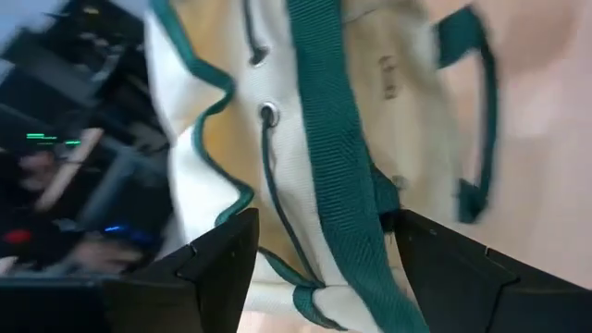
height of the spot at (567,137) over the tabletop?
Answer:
0.000 metres
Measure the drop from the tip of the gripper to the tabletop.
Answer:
0.139 metres
